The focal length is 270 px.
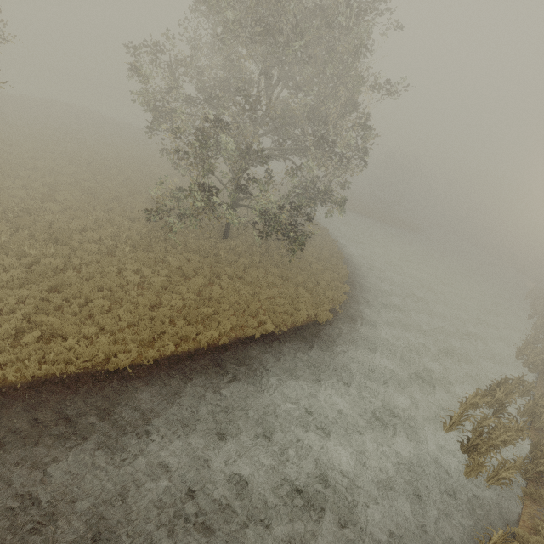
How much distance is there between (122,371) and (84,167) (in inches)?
812

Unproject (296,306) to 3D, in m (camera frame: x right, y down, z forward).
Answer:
(1.43, 2.03, 16.06)

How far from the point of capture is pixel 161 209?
15047mm

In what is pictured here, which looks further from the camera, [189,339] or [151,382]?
[189,339]

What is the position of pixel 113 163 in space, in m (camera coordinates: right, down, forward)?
(-15.16, -10.37, 26.02)

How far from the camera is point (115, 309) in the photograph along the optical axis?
11.3 meters

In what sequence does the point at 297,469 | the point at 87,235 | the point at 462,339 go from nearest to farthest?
the point at 297,469, the point at 87,235, the point at 462,339

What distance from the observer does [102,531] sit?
6.23m

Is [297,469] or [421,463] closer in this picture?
[297,469]

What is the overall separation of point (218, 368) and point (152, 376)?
2.44m

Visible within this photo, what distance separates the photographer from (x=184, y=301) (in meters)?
13.2

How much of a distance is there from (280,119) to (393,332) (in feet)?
49.8

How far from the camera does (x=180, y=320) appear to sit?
38.8 ft

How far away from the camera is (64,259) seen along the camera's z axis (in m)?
12.5

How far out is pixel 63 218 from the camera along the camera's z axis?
15.2m

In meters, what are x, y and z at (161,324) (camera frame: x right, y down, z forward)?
(-4.66, 2.20, 11.42)

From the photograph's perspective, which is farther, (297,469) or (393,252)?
(393,252)

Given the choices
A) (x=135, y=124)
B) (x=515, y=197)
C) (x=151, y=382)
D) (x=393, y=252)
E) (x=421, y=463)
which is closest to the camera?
(x=151, y=382)

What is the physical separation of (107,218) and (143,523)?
16.1 metres
